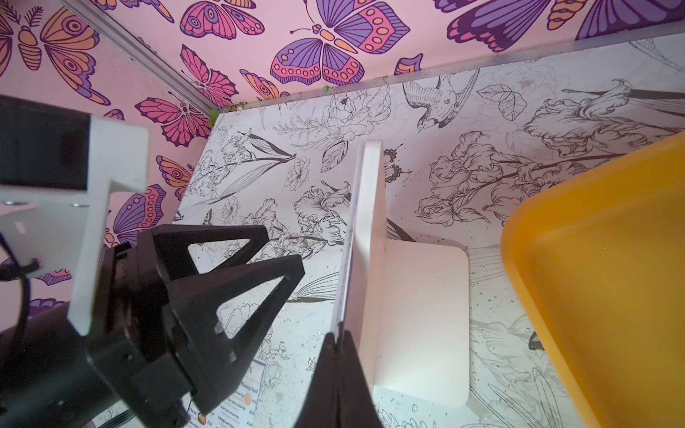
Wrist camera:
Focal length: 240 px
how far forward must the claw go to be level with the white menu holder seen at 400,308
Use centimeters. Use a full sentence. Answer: Ignoring sideways offset, the white menu holder seen at 400,308 is ahead of the fingertips along the gripper's pointing direction by 14 centimeters.
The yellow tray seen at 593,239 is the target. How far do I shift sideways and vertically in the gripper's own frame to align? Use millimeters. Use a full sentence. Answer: The sideways and vertical offset from the gripper's axis to the yellow tray seen at 593,239 is 240 millimeters to the right and 37 millimeters down.
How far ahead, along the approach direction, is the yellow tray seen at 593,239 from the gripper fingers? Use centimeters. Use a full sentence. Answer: Only counting the approach direction, the yellow tray seen at 593,239 is forward of the fingertip plane by 13 centimeters.
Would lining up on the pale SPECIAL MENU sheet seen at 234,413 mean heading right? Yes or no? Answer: no
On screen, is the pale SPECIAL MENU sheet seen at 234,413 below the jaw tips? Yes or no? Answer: Yes.
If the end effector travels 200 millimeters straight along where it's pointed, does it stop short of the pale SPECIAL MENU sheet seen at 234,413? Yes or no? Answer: no
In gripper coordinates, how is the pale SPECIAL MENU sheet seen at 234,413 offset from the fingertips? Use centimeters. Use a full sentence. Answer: The fingertips will meet the pale SPECIAL MENU sheet seen at 234,413 after a gripper-frame move of 15 centimeters to the left, 31 centimeters down and 13 centimeters forward.
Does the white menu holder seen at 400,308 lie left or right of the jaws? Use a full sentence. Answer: Aligning the TCP with the white menu holder seen at 400,308 requires a shift to the right.
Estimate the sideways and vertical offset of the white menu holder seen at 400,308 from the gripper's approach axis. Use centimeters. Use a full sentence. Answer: In the gripper frame, pointing the fingers straight at the white menu holder seen at 400,308 calls for a shift of 7 centimeters to the right and 14 centimeters down.
